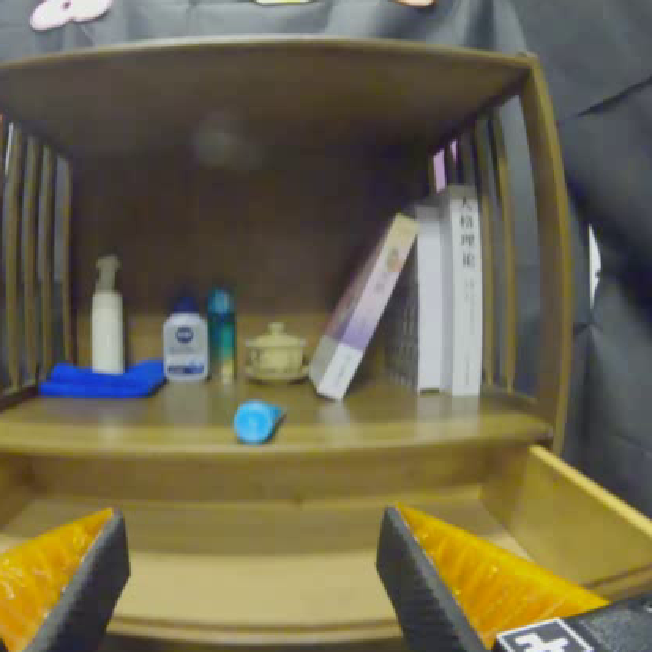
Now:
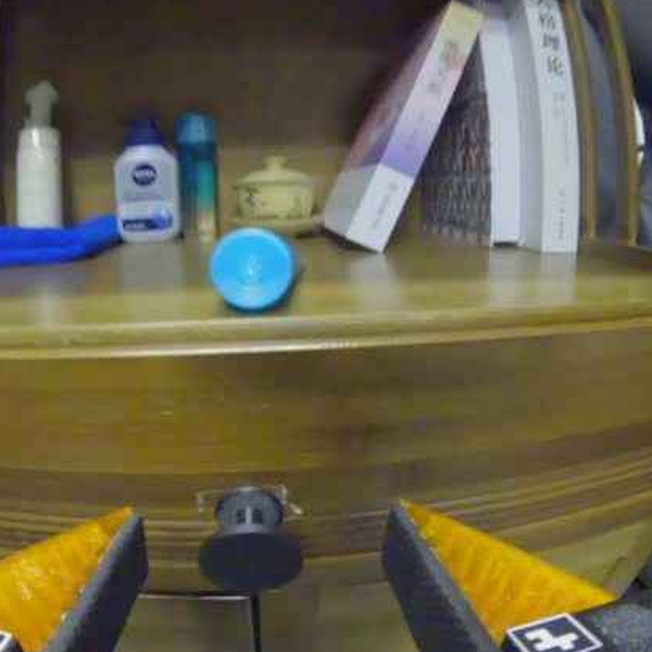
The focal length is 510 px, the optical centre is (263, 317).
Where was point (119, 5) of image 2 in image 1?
[164, 191]
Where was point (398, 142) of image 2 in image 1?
[353, 327]
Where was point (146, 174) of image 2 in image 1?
[185, 334]
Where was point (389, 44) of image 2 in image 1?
[358, 233]
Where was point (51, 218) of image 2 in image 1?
[116, 361]
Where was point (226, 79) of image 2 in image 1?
[243, 259]
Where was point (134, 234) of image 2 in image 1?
[176, 376]
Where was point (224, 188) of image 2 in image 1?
[240, 346]
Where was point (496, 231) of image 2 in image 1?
[422, 382]
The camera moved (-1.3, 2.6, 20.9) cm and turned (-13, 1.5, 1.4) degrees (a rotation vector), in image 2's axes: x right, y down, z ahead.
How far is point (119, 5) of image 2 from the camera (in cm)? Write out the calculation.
Same point in image 1: (164, 191)
Lens distortion: too large to triangulate
Depth: about 42.9 cm
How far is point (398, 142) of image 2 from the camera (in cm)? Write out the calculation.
Same point in image 1: (353, 327)
Lens distortion: too large to triangulate
Depth: about 32.9 cm
